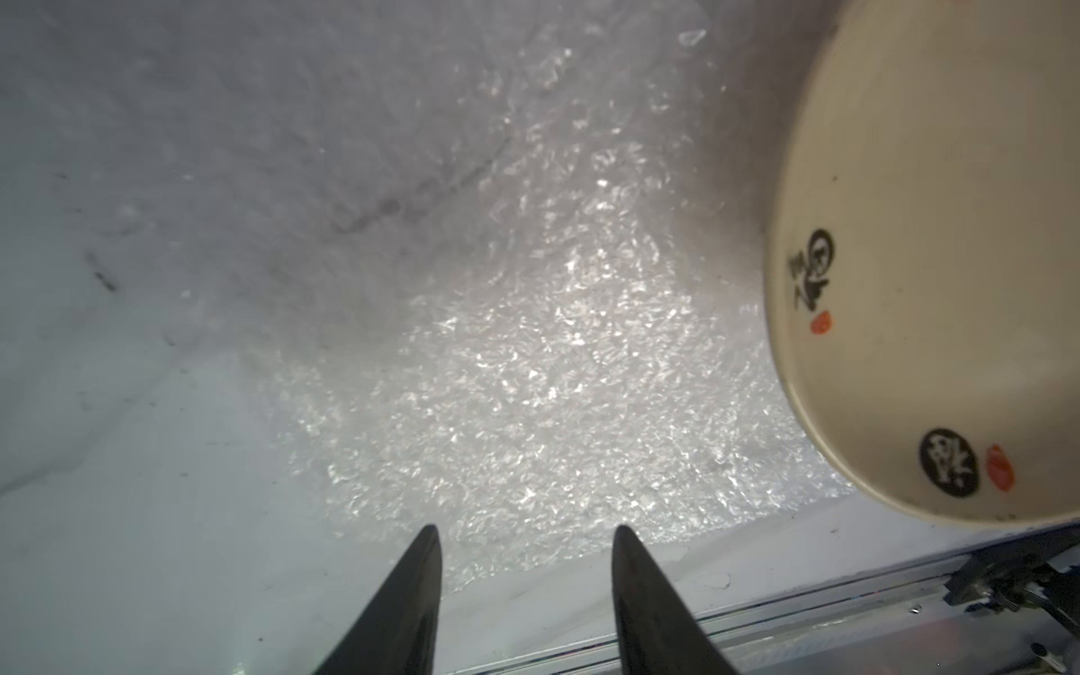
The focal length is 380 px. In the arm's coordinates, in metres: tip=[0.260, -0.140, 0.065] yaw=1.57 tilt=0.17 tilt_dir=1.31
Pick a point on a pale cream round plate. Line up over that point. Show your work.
Pale cream round plate: pixel (924, 263)
Spot straight below the gripper: (513, 412)
Gap right in the picture ≈ 0.113 m
Gap up in the picture ≈ 0.055 m
Picture right, in the arm's axes = (cos(yaw), sin(yaw)) = (cos(1.57), sin(1.57)) = (0.001, 1.000)
Picture up, in the arm's axes = (-sin(yaw), cos(yaw)) = (-1.000, 0.001)
Move = gap right × picture right + gap up × picture up = 0.113 × (0.001, 1.000) + 0.055 × (-1.000, 0.001) = (-0.055, 0.113) m
Target = tip + move = (0.260, -0.140) + (-0.055, 0.113) = (0.205, -0.027) m
Length of the move = √((-0.055)² + 0.113²) = 0.126 m
Lined up already (within 0.02 m)? 0.126 ≥ 0.02, so no
